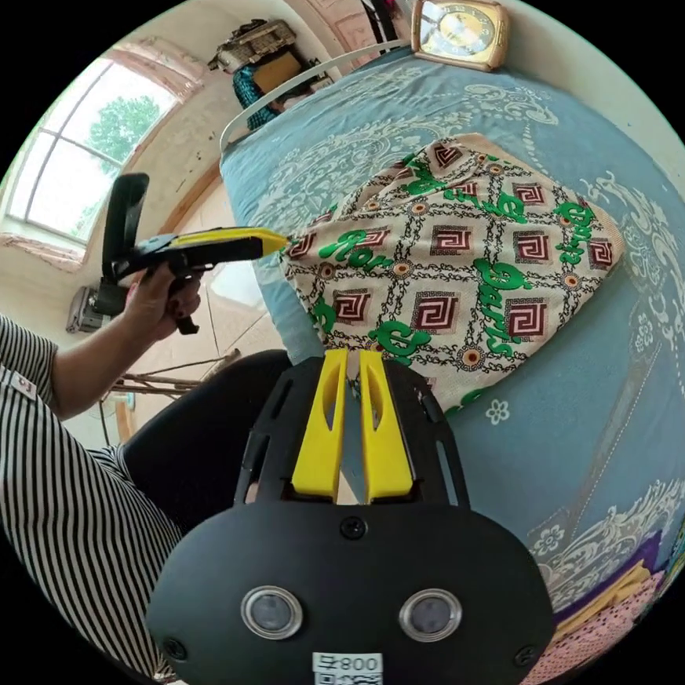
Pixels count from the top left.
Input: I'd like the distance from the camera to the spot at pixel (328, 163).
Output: About 0.362 m
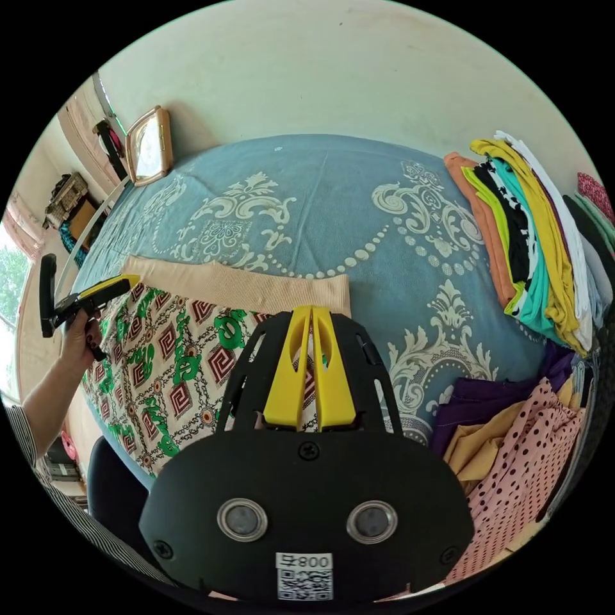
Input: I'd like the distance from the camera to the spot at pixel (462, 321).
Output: About 0.205 m
